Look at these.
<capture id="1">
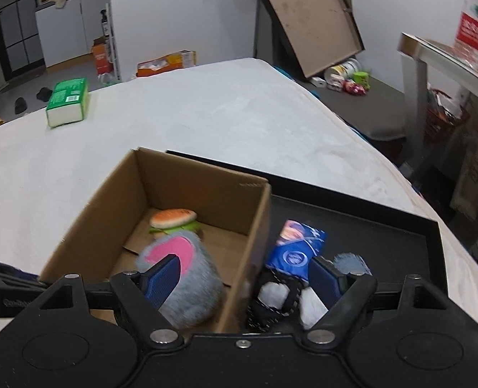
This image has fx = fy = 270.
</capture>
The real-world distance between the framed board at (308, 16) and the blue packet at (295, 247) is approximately 70.3 centimeters.
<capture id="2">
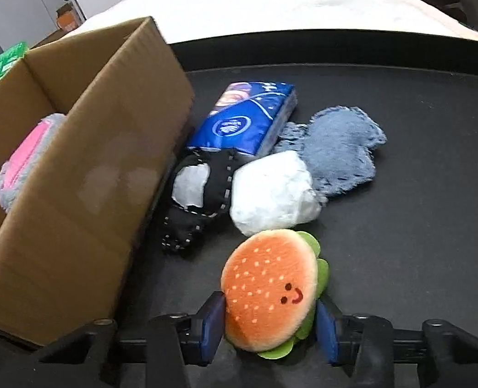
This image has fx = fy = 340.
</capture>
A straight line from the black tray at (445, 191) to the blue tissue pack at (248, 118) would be 12.0 centimeters long.
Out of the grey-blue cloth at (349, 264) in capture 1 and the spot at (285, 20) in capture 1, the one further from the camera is the spot at (285, 20) in capture 1.
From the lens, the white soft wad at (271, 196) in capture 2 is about 15.9 centimeters away.
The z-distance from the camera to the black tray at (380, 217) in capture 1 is 30.7 centimeters.
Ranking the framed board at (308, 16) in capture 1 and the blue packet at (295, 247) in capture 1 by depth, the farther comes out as the framed board.
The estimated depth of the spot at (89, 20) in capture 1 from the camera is 173.5 centimeters.
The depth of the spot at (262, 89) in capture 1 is 55.9 centimeters.
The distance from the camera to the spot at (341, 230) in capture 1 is 30.5 centimeters.
